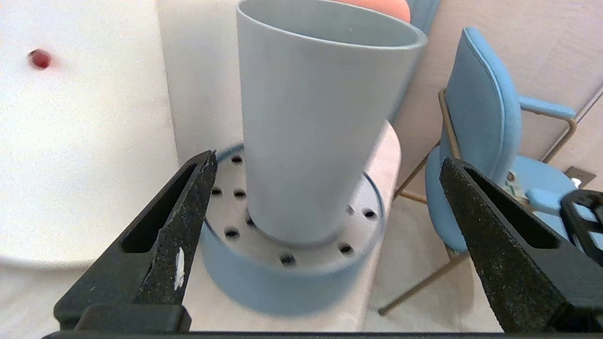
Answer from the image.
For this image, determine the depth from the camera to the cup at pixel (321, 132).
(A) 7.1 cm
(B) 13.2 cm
B
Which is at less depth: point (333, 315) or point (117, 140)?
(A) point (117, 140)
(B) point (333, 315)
A
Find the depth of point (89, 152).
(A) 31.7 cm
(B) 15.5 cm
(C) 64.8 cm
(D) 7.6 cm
B
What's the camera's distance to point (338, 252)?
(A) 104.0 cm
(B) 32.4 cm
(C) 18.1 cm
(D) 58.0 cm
C
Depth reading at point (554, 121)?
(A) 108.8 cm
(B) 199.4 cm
A
